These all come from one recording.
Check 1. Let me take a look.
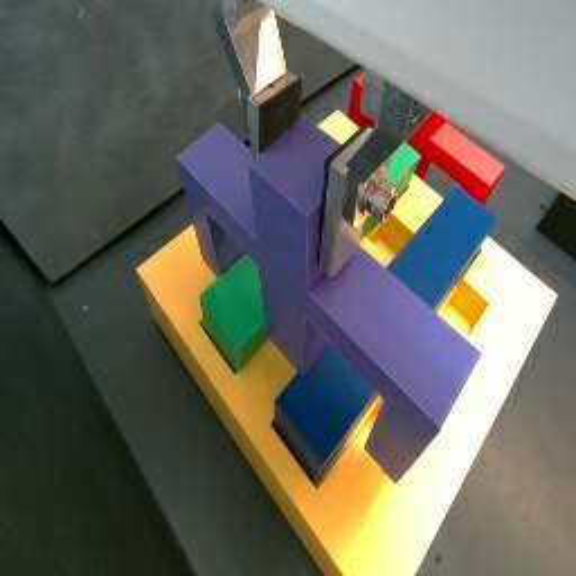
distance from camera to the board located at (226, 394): 22 cm.
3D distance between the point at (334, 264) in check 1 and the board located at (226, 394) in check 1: 12 cm.
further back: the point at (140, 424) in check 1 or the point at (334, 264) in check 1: The point at (140, 424) in check 1.
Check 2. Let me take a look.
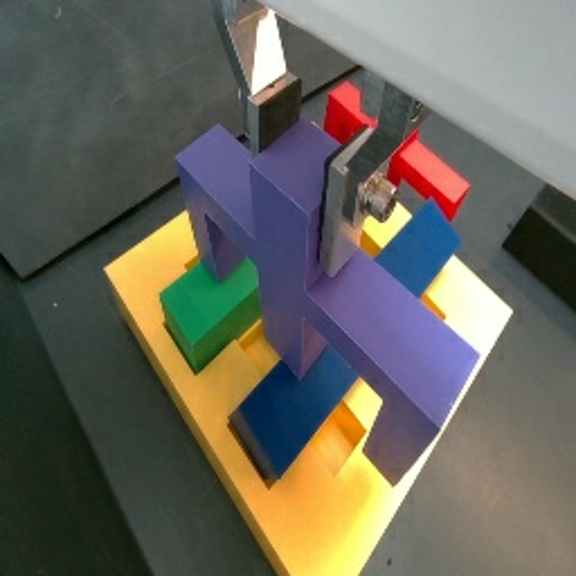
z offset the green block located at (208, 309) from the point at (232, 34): 11 cm.
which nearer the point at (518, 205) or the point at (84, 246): The point at (84, 246).
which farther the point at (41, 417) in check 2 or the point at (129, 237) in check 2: The point at (129, 237) in check 2.
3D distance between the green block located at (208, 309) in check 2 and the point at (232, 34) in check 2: 13 cm.
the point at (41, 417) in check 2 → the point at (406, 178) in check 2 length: 33 cm.
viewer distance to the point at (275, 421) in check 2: 20 cm.
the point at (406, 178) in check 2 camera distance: 34 cm.
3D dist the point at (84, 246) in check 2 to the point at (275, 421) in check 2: 25 cm.
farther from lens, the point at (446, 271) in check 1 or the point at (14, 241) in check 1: The point at (14, 241) in check 1.
